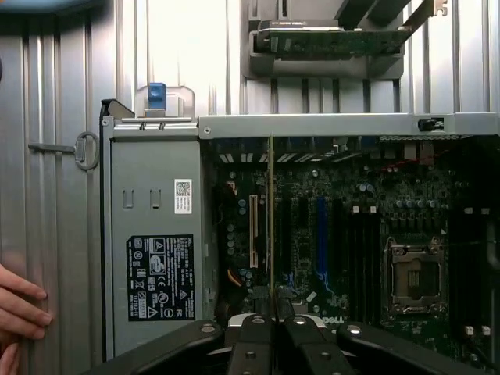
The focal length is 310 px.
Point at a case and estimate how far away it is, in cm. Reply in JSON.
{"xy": [313, 126], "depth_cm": 22.5}
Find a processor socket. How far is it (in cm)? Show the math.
Position in the image: (411, 273)
Opposite edges: (414, 243), (414, 313)
Apparent span = 313 − 243 = 70 px
Actual span ≈ 8.6 cm
Depth = focal length × actual span ÷ apparent span = 310 × 8.6 ÷ 70 = 38.1 cm
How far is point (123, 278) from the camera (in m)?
0.227
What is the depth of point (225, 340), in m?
0.097
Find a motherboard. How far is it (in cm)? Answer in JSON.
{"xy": [344, 234], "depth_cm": 37.3}
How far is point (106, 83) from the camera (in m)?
0.391
